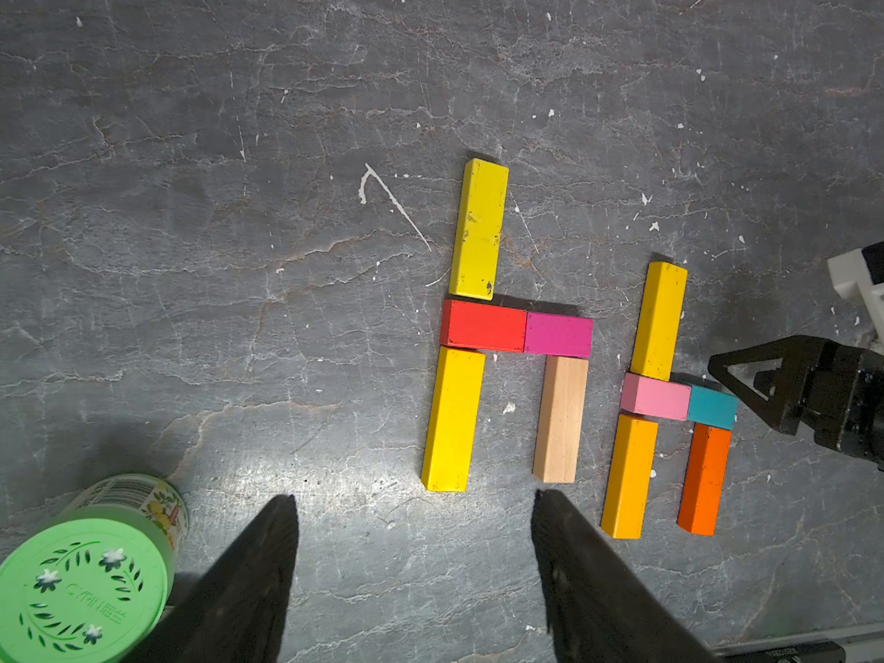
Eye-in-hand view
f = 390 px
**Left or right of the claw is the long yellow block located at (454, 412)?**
Right

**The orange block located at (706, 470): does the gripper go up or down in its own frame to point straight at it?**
Down

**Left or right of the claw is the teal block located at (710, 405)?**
Right

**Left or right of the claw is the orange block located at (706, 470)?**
Right

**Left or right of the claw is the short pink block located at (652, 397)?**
Right

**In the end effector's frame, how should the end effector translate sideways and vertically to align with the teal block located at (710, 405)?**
25.8 centimetres to the right and 14.3 centimetres down

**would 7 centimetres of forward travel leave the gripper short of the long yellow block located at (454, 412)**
Yes

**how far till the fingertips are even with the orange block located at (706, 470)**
Approximately 18.0 centimetres

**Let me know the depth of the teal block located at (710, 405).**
Approximately 34.3 centimetres

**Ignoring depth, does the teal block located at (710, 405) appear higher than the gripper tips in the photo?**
Yes

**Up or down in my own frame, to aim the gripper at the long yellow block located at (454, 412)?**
Down

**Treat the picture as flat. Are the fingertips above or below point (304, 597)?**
Above

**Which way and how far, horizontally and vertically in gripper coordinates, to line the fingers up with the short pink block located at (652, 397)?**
19.4 centimetres to the right and 12.3 centimetres down

